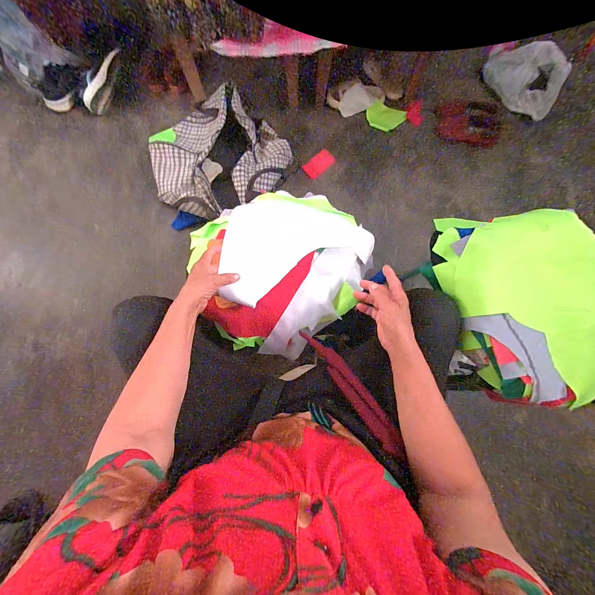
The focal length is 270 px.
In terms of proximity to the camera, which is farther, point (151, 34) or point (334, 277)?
point (151, 34)

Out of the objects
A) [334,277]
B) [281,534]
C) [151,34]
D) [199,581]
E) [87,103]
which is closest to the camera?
[199,581]

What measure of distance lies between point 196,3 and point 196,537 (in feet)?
3.650

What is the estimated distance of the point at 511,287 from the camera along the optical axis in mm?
470

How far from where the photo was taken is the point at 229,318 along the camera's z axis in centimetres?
59.3

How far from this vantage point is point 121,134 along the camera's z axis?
44.08 inches

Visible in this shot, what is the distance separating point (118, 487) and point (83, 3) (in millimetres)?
1530

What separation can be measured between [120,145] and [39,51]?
39.5cm

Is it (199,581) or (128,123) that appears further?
(128,123)

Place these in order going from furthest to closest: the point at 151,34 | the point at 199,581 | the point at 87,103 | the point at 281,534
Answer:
the point at 87,103, the point at 151,34, the point at 281,534, the point at 199,581

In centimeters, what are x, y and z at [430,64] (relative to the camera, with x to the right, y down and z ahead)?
(51.4, -89.6, 103.3)

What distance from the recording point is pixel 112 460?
0.906ft

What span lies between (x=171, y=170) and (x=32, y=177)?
604mm

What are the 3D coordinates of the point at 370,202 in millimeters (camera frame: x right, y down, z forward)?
(284, -370, 1045)

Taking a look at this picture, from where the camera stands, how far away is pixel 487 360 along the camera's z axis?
1.499 feet

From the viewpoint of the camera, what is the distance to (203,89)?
0.942 meters

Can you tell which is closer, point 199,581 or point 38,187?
point 199,581

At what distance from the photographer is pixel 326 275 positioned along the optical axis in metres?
0.576

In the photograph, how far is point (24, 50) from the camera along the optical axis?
38.27 inches

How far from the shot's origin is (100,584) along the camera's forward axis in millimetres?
172

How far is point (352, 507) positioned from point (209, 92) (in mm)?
1211

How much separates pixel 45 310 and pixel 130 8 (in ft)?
3.474

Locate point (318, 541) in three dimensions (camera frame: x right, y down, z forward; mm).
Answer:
(16, 188, 207)
